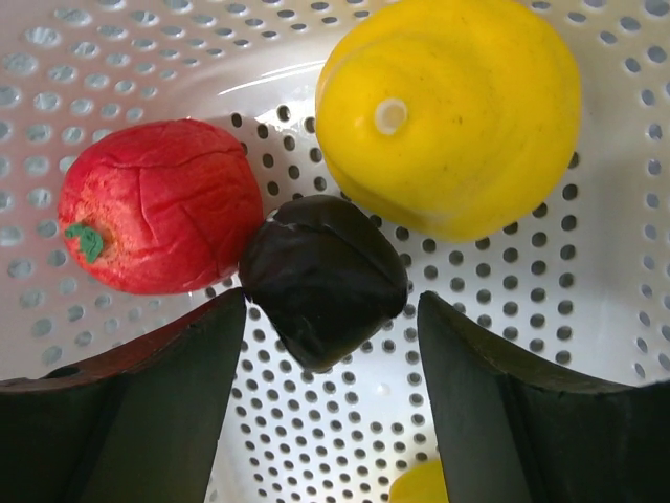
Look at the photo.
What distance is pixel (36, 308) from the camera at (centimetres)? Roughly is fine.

14

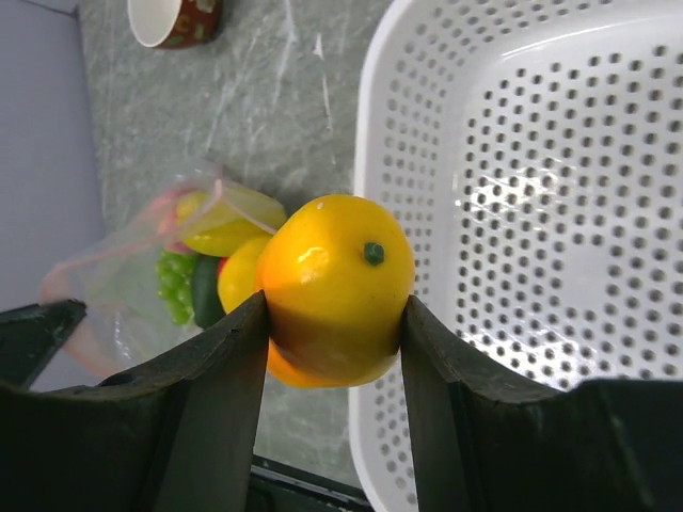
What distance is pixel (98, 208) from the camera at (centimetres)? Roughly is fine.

72

